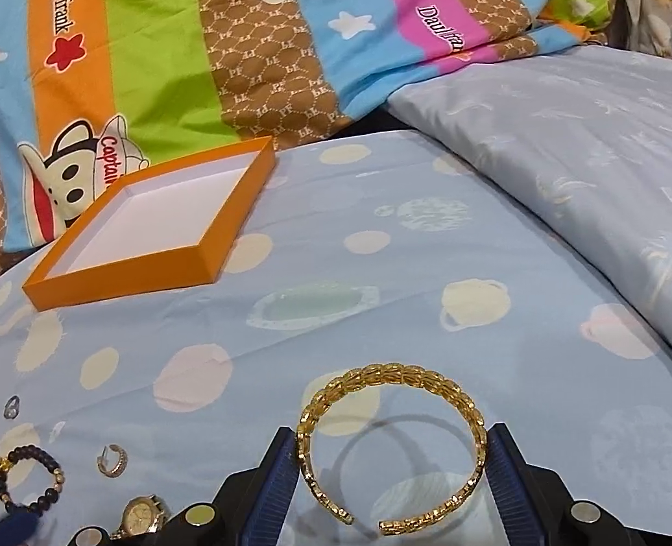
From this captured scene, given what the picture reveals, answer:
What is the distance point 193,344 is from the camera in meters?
0.222

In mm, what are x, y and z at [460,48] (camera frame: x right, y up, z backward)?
(162, 330, -496)

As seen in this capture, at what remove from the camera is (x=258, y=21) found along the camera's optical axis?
19.49 inches

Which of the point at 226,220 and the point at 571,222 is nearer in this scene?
the point at 571,222

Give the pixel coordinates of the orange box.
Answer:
(157, 225)

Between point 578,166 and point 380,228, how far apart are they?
0.494 ft

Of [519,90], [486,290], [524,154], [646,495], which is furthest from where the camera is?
[519,90]

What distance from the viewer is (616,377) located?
0.482ft

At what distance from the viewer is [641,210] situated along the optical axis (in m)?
0.191

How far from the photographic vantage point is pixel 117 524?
140 millimetres

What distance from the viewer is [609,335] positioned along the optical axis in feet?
0.544

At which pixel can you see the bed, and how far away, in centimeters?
(521, 316), 18.7 centimeters

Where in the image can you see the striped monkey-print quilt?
[144,31]

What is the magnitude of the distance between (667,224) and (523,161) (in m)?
0.112

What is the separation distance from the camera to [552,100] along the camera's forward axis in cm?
36.3

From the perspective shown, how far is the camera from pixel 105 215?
1.345ft

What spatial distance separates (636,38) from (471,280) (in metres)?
0.991

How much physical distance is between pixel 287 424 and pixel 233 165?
327 millimetres

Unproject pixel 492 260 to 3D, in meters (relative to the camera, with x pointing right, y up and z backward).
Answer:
(0.092, 0.009, -0.226)
